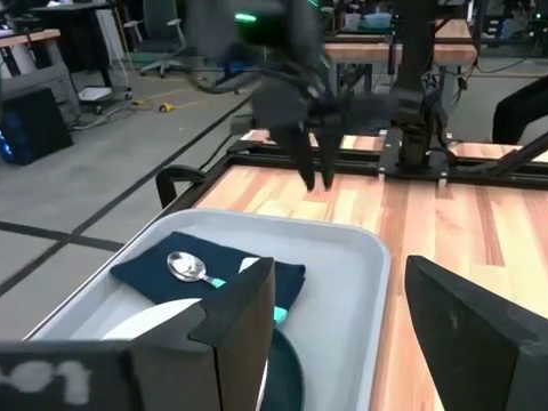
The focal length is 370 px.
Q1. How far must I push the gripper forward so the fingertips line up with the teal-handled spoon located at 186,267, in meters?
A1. 0.340

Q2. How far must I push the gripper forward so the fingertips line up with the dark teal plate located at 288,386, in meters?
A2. 0.163

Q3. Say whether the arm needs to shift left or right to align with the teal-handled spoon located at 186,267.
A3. left

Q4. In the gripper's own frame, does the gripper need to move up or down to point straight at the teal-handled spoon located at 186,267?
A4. down

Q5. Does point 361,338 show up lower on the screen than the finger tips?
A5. Yep.

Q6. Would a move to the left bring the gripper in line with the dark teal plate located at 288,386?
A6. Yep.

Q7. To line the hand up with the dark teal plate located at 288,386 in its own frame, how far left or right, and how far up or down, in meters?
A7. left: 0.030 / down: 0.210

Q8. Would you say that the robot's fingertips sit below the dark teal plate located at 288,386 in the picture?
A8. Nope.

